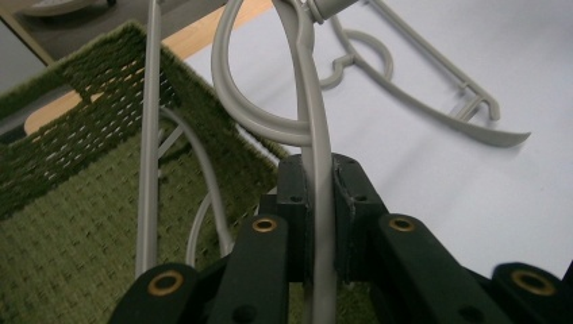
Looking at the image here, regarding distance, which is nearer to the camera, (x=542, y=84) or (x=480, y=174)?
(x=480, y=174)

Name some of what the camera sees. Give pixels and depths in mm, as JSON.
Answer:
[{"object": "basket", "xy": [73, 223], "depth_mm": 301}]

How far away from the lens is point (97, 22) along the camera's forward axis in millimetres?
1507

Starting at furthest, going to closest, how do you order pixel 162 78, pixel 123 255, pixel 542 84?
pixel 542 84
pixel 162 78
pixel 123 255

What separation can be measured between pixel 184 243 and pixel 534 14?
23.24 inches

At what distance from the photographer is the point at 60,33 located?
147.4cm

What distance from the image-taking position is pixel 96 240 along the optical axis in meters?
0.290

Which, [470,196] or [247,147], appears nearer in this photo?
[247,147]

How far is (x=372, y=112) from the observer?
36.2 cm

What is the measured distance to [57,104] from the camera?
1.330 ft

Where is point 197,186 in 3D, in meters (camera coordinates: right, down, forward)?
(-0.095, 0.027, 0.314)

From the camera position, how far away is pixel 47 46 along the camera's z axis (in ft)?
4.676

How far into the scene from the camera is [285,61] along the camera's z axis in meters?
0.416

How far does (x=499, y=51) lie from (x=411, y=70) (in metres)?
0.133

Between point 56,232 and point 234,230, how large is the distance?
184mm

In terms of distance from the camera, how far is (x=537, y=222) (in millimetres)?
284

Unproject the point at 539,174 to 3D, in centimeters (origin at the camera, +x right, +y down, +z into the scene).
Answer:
(26.9, 1.4, 30.9)

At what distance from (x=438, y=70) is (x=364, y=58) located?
10.0 cm
